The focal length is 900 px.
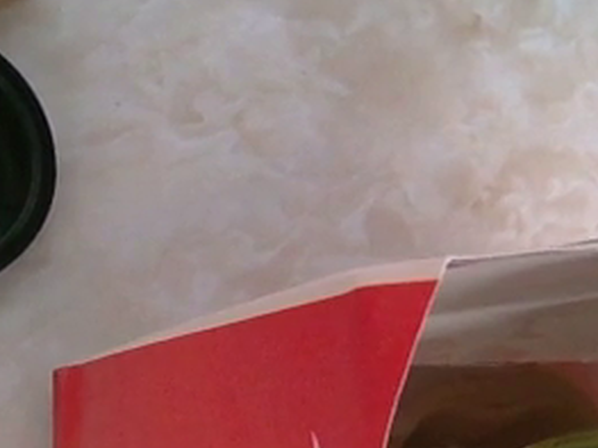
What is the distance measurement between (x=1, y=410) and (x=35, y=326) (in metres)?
0.033

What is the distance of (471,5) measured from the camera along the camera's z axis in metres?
0.447

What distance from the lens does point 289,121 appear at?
15.56 inches

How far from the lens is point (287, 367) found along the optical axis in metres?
0.109

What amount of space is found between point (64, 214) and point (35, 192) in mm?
29

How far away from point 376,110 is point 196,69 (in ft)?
0.270

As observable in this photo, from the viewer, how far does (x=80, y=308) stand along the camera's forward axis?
1.123ft

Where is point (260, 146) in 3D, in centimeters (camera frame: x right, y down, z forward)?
(-1.6, -3.2, 38.7)

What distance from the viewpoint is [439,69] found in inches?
16.92

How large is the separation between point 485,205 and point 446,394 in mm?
117

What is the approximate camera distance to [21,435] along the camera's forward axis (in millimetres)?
322

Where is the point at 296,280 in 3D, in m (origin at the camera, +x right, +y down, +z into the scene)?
(-0.001, 0.024, 0.375)

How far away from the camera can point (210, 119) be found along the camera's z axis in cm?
38.3

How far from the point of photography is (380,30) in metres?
0.424

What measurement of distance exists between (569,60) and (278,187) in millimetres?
176

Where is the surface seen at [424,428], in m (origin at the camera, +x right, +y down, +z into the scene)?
(0.048, 0.078, 0.335)

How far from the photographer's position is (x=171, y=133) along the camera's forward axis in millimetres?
375
